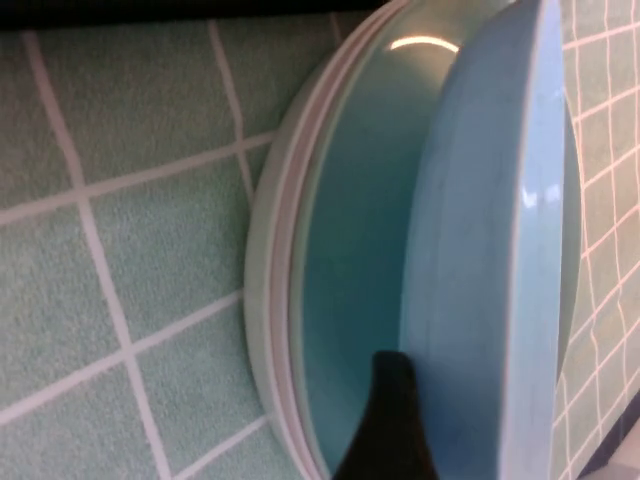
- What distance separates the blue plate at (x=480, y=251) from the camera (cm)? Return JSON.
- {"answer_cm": 11.3}
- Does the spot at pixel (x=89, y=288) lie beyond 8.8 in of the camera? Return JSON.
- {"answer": false}
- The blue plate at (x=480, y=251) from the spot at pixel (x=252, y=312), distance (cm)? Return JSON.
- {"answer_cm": 7.7}
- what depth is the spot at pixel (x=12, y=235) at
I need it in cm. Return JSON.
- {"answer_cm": 13.2}
